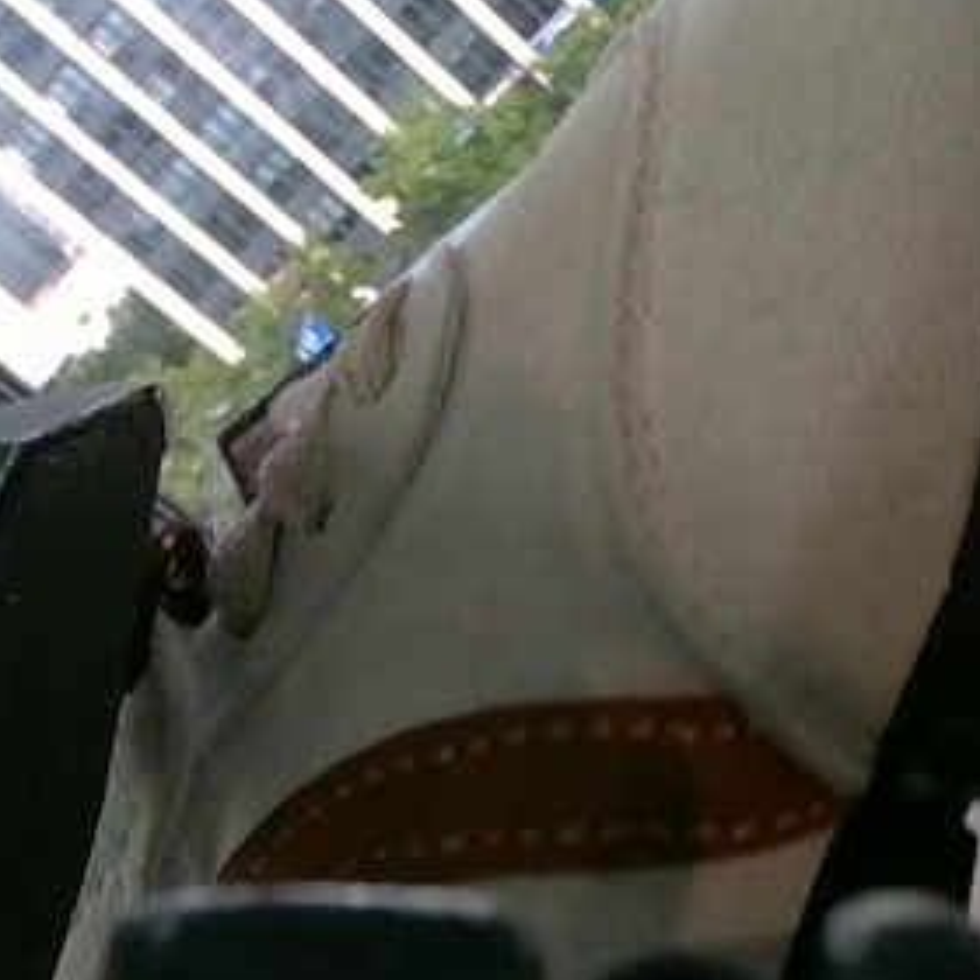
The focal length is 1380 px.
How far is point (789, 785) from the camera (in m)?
0.074
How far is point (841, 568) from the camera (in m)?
0.073
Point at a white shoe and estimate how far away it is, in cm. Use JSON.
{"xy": [579, 582], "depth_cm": 8.0}
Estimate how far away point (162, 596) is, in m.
0.107
